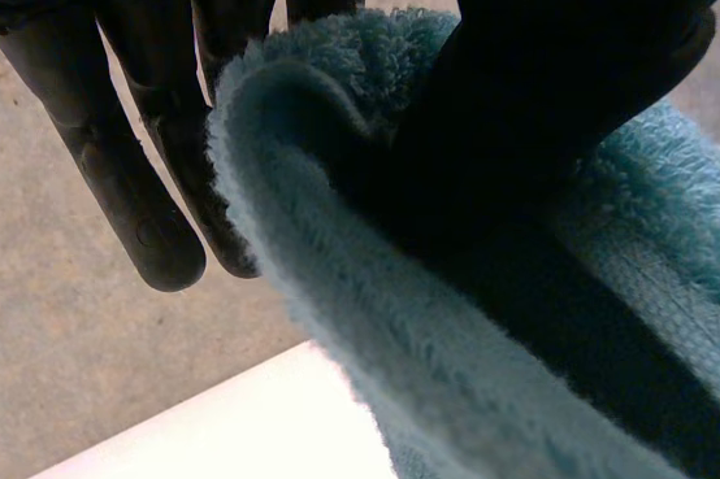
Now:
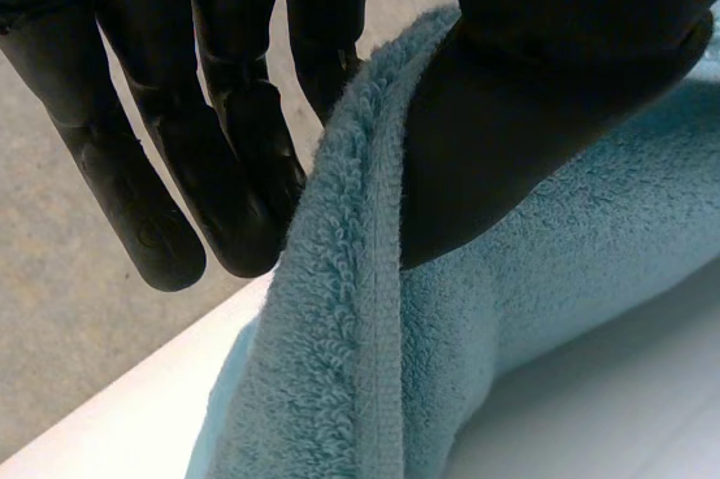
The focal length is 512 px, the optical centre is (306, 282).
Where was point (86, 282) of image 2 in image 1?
[117, 320]
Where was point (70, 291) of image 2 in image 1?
[99, 327]
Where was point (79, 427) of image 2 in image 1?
[76, 478]
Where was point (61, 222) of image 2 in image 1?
[105, 254]
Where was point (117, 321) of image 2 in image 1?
[140, 367]
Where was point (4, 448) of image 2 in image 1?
out of view
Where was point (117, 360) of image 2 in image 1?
[131, 408]
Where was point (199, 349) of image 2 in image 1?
[222, 416]
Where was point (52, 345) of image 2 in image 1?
[67, 381]
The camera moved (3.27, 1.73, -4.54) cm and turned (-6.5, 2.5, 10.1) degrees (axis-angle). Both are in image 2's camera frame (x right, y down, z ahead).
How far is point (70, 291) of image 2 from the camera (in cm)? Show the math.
Match in image 1: (99, 327)
Lens distortion: small
Corrected for the turn = (99, 327) rotated by (6.5, -2.5, -10.1) degrees = (80, 307)
Parallax in y = 307 − 291 = 16 px
Pixels from centre = 307 − 282 = 25 px
Depth = (focal length × move down − pixels from centre × move ahead) / parallax = (512 × 1.73 − 25 × (-4.54)) / 16 = (885.76 − (-113.5)) / 16 = 999.26 / 16 = 62.5 cm
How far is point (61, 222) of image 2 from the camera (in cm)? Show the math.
Match in image 1: (105, 254)
Lens distortion: small
Corrected for the turn = (105, 254) rotated by (6.5, -2.5, -10.1) degrees = (70, 233)
Parallax in y = 233 − 222 = 11 px
Pixels from centre = 233 − 282 = -49 px
Depth = (focal length × move down − pixels from centre × move ahead) / parallax = (512 × 1.73 − (-49) × (-4.54)) / 11 = (885.76 − 222.46) / 11 = 663.3 / 11 = 60.3 cm
